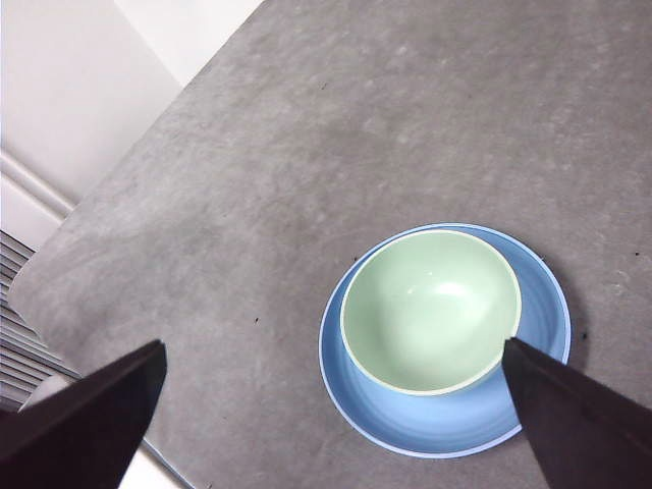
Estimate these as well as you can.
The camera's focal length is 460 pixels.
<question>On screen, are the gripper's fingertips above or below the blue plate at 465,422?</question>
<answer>above</answer>
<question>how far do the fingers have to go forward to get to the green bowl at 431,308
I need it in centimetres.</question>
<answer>25.3 centimetres</answer>
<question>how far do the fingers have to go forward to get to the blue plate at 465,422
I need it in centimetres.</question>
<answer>16.3 centimetres</answer>
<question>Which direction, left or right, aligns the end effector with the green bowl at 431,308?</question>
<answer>right</answer>
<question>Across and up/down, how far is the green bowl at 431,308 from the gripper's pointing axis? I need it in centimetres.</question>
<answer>right by 8.6 centimetres, down by 12.9 centimetres</answer>
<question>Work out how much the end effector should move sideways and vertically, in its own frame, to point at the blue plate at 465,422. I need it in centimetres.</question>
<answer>right by 9.5 centimetres, down by 17.3 centimetres</answer>
